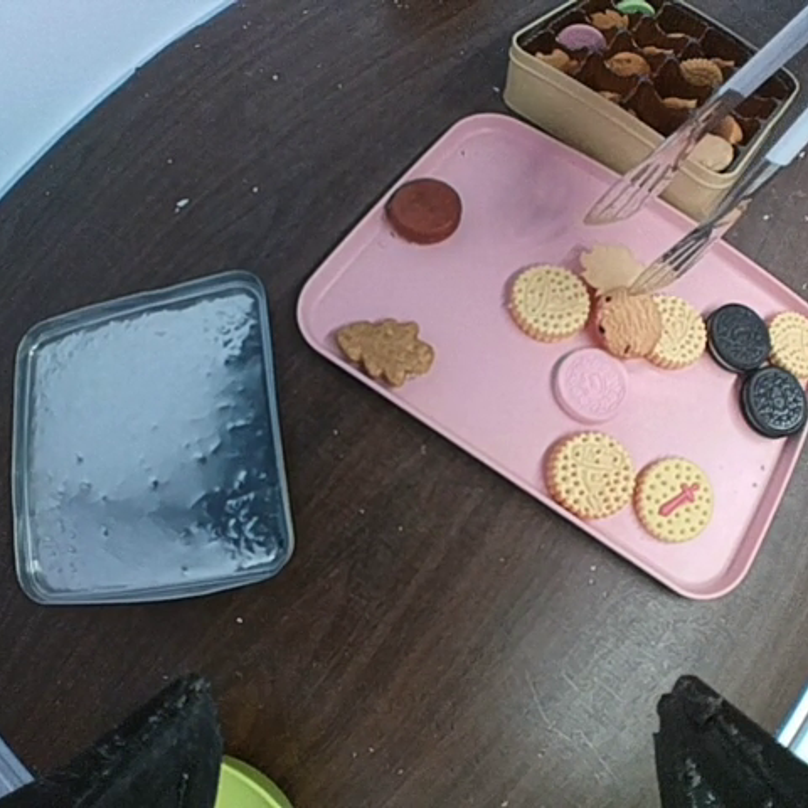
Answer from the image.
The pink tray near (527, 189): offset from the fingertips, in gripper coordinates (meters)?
0.060 m right, then 0.082 m up, then 0.326 m forward
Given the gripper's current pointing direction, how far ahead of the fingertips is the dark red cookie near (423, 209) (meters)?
0.295 m
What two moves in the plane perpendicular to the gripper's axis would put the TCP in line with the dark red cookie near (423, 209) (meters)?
0.009 m left, then 0.068 m up
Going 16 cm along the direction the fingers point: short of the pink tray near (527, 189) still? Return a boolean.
true
